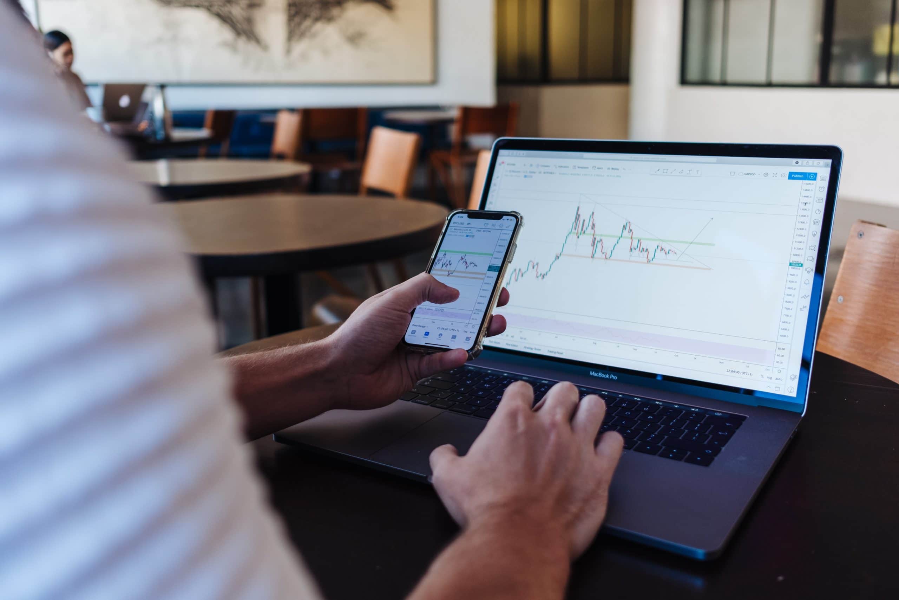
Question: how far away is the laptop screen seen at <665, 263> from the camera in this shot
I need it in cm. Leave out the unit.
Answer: 101.8

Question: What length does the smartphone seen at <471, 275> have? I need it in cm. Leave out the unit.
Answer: 13.7

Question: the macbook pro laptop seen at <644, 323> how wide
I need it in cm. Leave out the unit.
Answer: 37.6

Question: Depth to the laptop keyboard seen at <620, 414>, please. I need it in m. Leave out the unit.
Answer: 0.951

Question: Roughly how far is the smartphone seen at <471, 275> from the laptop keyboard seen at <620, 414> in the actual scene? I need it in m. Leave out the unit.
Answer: 0.184

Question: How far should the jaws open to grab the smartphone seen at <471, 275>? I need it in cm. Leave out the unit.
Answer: 6.9

